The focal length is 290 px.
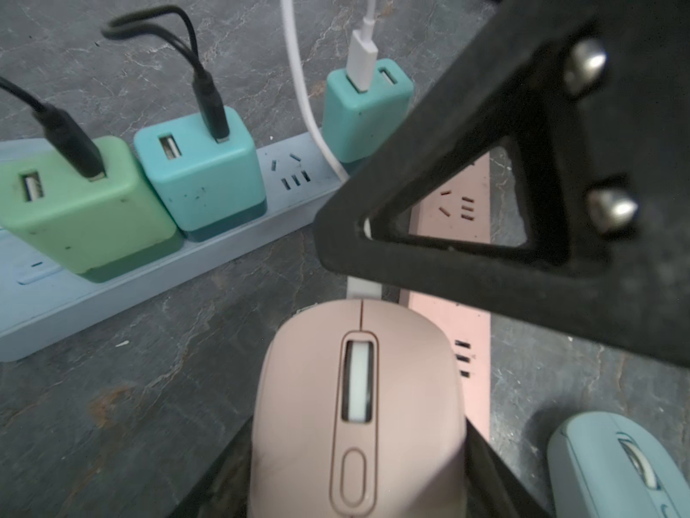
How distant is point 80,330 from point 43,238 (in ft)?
0.22

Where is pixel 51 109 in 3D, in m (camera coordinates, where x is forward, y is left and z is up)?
(0.086, 0.084, 0.040)

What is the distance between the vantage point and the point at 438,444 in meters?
0.07

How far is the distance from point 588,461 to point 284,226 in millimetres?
187

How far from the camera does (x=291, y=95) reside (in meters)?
0.23

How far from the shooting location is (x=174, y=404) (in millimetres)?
142

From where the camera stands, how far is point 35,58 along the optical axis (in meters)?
0.22

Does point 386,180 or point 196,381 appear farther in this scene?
point 196,381

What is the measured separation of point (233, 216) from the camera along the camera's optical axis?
0.14m

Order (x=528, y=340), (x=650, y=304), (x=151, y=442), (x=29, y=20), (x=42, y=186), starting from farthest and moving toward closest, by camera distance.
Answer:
(x=29, y=20) → (x=528, y=340) → (x=151, y=442) → (x=42, y=186) → (x=650, y=304)

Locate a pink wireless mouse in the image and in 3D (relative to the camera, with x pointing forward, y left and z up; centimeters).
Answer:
(357, 404), at (7.4, -0.3, -3.5)

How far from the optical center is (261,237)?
168 millimetres

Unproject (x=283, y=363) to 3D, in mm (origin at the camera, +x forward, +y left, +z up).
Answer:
(81, 17, -27)

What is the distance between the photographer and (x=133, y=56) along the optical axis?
0.23 meters

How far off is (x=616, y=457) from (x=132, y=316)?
0.804 ft

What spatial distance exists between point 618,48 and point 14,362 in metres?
0.23

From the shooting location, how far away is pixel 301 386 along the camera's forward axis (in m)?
0.08

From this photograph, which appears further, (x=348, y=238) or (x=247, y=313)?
(x=247, y=313)
